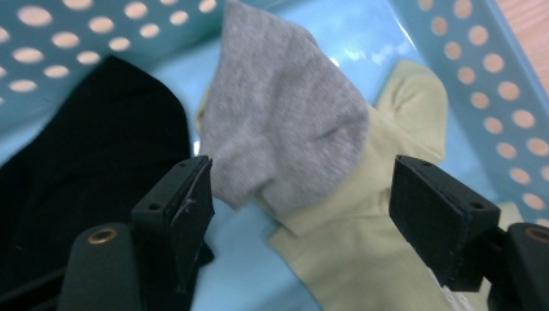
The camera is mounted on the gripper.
Question: is the camera less than 2 inches away from the grey sock at pixel x=291, y=123
A) No B) Yes
Answer: A

Question: depth of the pale yellow-green sock at pixel x=363, y=248
A) 2.7 inches B) 4.0 inches C) 6.0 inches D) 1.8 inches
Answer: C

Question: Find the depth of the black sock at pixel x=83, y=170.
A) 9.3 inches B) 17.3 inches C) 5.0 inches
Answer: C

Question: Of the spot at x=279, y=299 and the spot at x=229, y=88, is the latter farther from the camera?
A) No B) Yes
Answer: A

Question: If I drew a straight line from the pale yellow-green sock at pixel x=363, y=248 to the grey sock at pixel x=291, y=123, how long would it be?
A) 13.4 inches B) 6.4 inches C) 1.5 inches D) 3.0 inches
Answer: D

Question: Which lies at the greater depth: the spot at x=0, y=104 or the spot at x=513, y=192?
A) the spot at x=513, y=192 B) the spot at x=0, y=104
Answer: A

